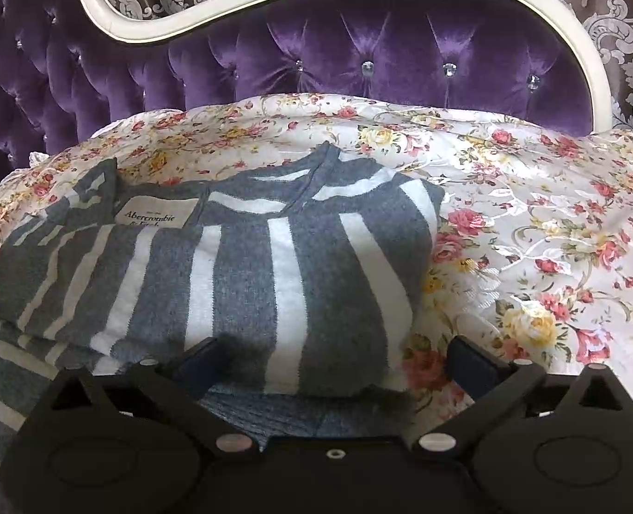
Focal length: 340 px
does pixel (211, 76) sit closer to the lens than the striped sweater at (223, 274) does nope
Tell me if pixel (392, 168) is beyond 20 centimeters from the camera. yep
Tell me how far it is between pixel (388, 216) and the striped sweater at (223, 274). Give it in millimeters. Around 94 millimeters, point to point.
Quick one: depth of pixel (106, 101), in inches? Estimated at 19.6 inches.
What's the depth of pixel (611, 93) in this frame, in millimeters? I'd estimate 288 millimeters.
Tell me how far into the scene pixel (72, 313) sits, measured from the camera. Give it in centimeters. Roughly 15.2 centimeters.
